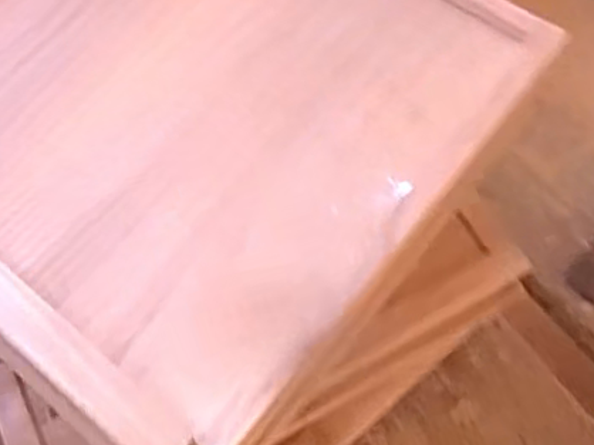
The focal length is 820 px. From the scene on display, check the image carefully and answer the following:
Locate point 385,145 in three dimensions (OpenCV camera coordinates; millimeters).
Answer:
(54, -48, 502)

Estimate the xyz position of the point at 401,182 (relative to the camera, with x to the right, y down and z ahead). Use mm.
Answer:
(61, -25, 485)

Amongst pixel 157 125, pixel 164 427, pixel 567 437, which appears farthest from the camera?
pixel 567 437

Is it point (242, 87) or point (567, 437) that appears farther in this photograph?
point (567, 437)

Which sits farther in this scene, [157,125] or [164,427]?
[157,125]

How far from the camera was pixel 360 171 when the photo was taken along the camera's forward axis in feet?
1.617

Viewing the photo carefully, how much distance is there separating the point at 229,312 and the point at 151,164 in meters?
0.105

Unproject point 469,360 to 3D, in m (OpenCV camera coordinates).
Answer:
(0.149, 0.117, 0.741)

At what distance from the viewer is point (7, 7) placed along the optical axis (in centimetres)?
54.0

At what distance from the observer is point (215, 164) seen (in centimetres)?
48.9

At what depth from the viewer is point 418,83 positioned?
522 millimetres

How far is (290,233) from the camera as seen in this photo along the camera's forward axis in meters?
0.470

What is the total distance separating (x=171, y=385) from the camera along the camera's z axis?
418 mm

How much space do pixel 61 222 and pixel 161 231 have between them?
57 mm

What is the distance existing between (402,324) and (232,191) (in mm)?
164

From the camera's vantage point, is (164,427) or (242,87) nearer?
(164,427)

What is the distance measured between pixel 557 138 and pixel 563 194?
5.9cm

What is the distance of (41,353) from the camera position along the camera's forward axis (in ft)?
1.342

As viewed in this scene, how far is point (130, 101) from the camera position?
50.9cm

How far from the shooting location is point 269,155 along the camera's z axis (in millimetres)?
495

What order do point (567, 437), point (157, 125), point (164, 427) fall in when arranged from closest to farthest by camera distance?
point (164, 427)
point (157, 125)
point (567, 437)

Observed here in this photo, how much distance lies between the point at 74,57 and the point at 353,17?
0.190 metres

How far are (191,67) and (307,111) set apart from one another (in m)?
0.083
